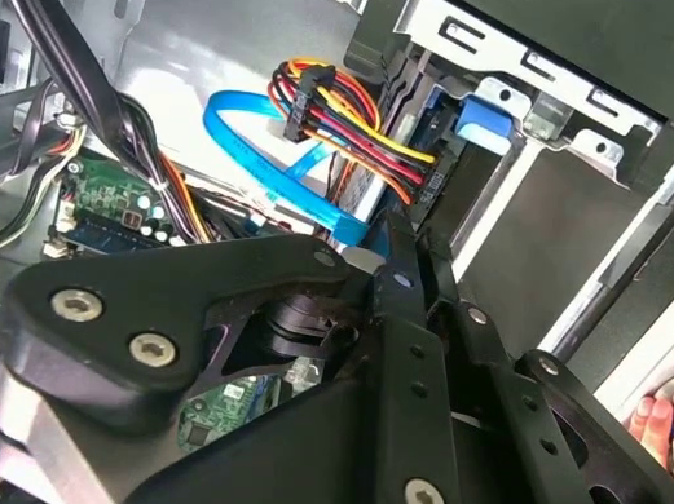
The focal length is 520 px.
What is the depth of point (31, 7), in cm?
16.1
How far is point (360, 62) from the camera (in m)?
0.136
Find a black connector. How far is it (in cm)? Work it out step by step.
Location: (317, 76)
Edge pixels: (289, 138), (323, 66)
Size in the image = √((323 − 289)² + (138 − 66)²) = 80 px
True size ≈ 2.5 cm
Depth = focal length × true size ÷ size in the image = 520 × 2.5 ÷ 80 = 16.2 cm
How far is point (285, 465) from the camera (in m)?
0.067
